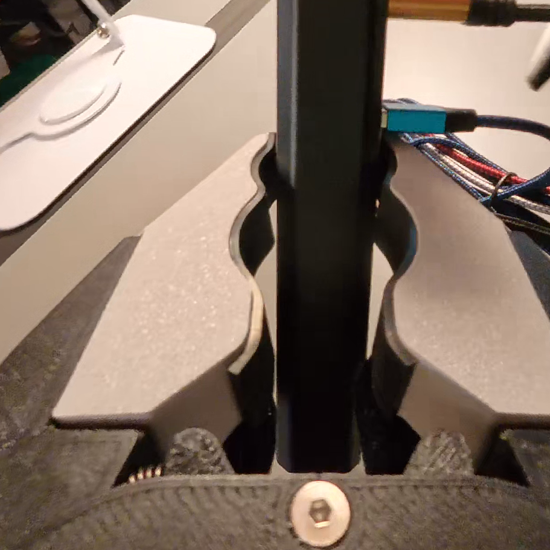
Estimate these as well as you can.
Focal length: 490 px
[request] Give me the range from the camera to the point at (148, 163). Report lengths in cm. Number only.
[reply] 33.7
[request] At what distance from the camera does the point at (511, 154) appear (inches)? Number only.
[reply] 9.0
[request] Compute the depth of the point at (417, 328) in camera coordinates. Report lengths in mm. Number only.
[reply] 76
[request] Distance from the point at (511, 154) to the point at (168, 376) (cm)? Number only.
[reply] 21.9
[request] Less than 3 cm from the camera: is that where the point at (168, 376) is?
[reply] no
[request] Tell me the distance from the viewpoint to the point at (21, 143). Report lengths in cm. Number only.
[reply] 40.5
